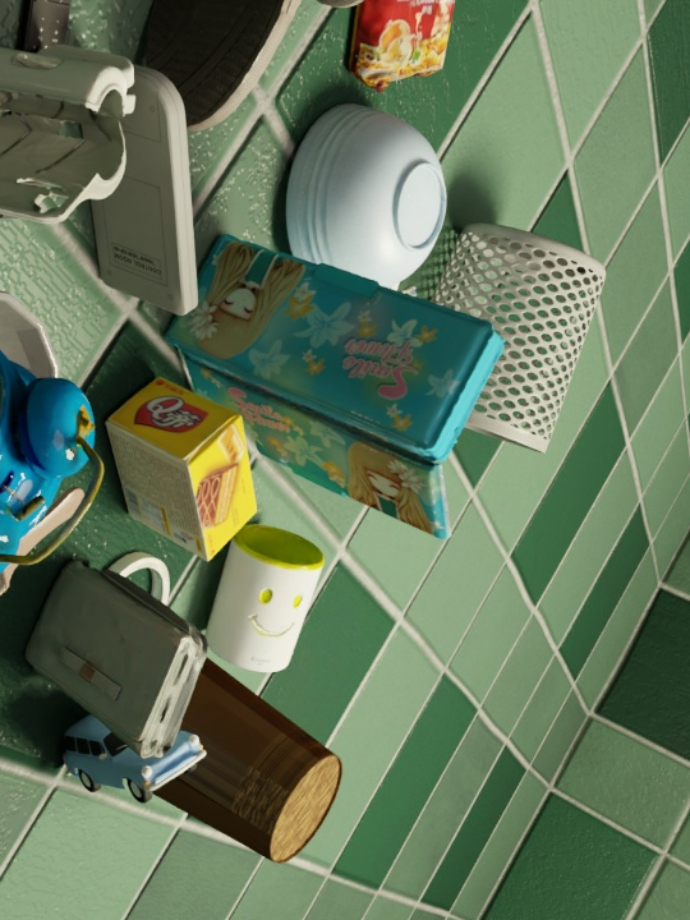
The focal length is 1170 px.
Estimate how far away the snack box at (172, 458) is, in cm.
85.5
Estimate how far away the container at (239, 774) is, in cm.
100.2
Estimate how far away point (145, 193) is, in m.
0.702
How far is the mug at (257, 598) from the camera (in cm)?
103.3
